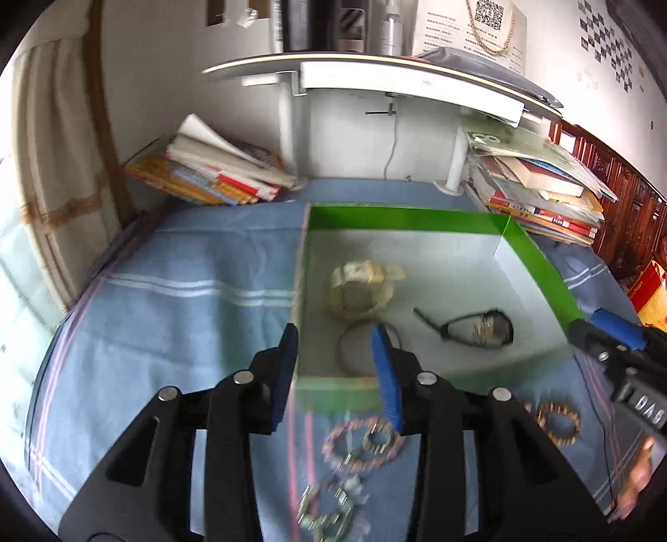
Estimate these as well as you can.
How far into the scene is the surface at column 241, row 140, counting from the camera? It's 46.5 centimetres away.
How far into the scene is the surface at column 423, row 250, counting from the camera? It's 31.6 centimetres away.
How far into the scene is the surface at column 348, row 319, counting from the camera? It's 24.1 centimetres away.
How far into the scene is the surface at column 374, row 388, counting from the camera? It's 13.4 centimetres away.
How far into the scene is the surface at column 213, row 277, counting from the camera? It's 28.4 centimetres away.
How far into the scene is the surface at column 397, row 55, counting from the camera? It's 27.2 centimetres away.
